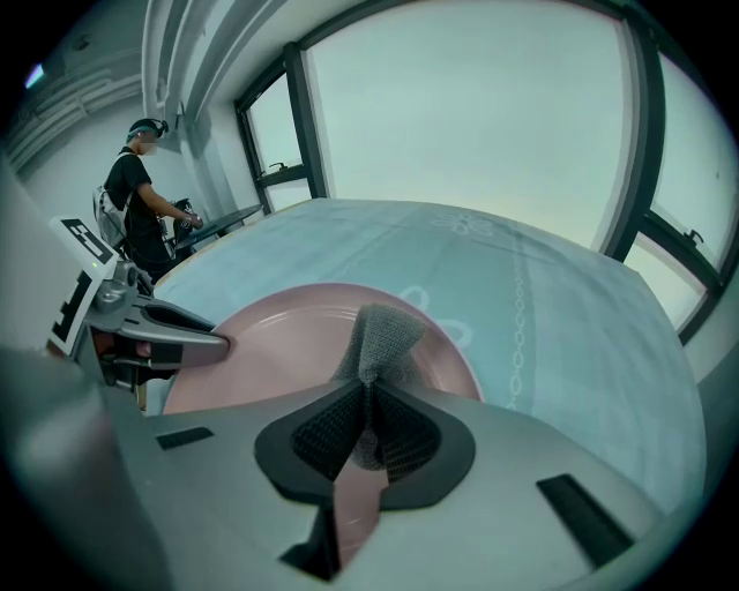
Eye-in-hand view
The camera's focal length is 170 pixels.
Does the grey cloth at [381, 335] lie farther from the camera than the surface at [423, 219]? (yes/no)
No.
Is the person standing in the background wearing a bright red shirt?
No, the person's shirt is black.
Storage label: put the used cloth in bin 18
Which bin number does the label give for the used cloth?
Bin 18
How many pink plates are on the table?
There is one pink plate on the table.
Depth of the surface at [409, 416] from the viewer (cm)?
7.0
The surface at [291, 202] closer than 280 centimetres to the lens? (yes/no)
Yes.
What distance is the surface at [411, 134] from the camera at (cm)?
63.3
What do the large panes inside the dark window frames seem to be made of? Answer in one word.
Glass
